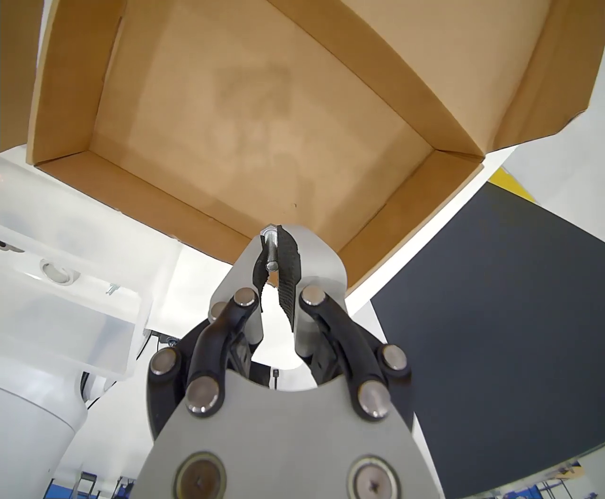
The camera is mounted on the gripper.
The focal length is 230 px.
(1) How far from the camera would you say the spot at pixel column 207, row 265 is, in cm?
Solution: about 31.5 cm
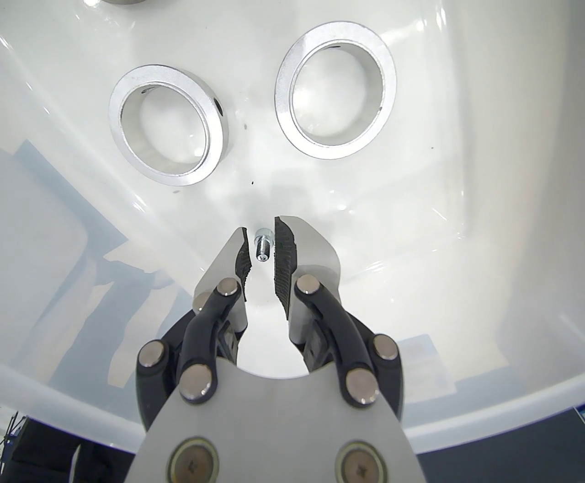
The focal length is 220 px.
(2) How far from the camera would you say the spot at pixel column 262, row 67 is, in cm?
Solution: about 9.1 cm
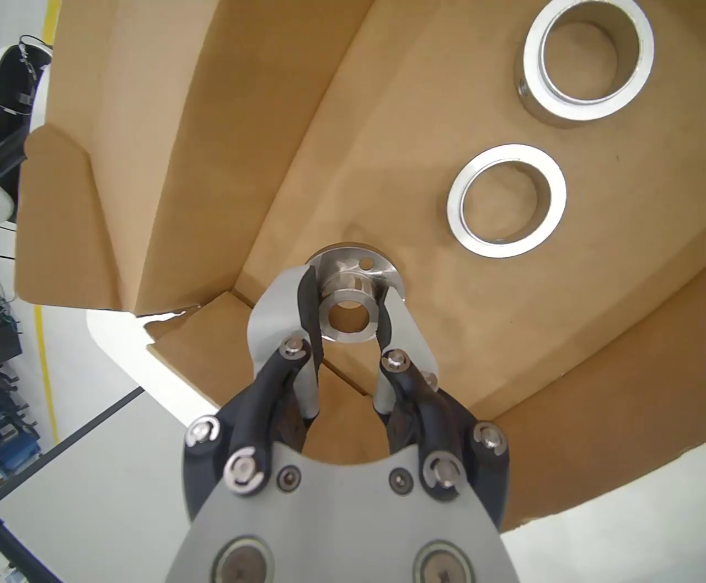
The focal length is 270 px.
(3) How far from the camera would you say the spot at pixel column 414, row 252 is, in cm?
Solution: about 14.8 cm
